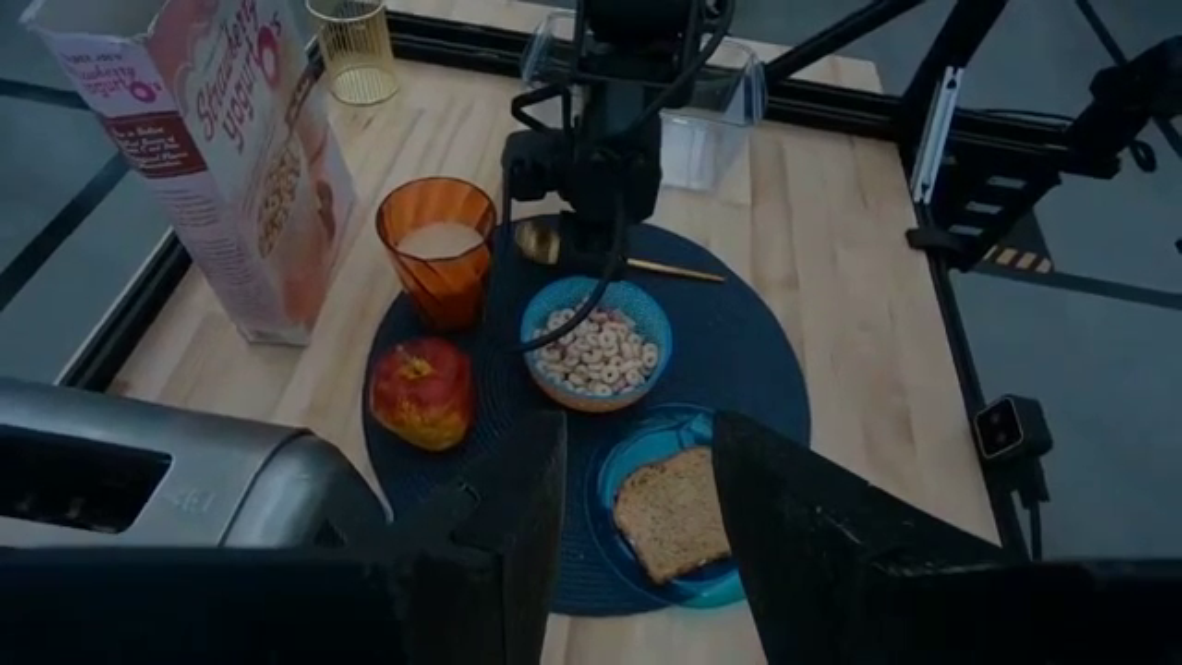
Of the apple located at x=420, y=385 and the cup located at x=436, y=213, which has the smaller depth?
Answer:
the apple
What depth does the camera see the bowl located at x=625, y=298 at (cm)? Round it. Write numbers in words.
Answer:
fifty-one centimetres
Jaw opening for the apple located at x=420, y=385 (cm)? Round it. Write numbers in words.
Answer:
seven centimetres
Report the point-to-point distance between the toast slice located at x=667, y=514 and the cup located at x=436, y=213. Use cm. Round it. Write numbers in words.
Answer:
thirty centimetres
